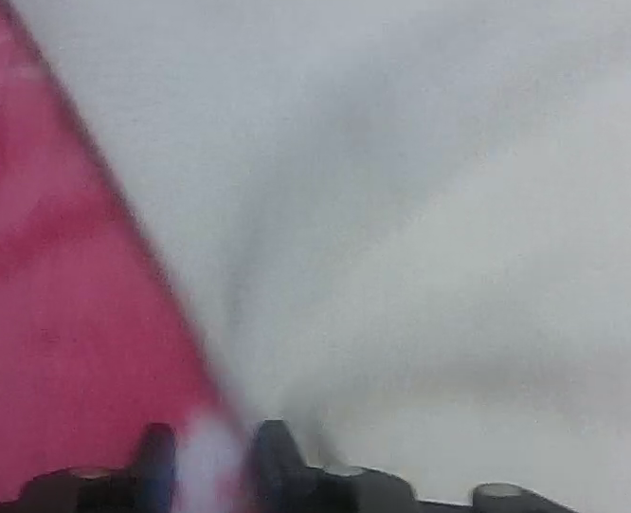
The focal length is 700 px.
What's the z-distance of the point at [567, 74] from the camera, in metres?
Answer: The camera is 0.197 metres from the point at [567, 74].
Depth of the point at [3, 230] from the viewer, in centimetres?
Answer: 17.6 centimetres from the camera.
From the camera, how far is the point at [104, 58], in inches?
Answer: It's roughly 7.6 inches from the lens.
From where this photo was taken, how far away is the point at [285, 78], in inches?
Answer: That's 7.4 inches.
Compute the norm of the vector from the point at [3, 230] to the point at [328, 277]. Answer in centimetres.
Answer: roughly 8.7 centimetres
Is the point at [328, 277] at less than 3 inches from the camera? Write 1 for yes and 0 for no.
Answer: 0
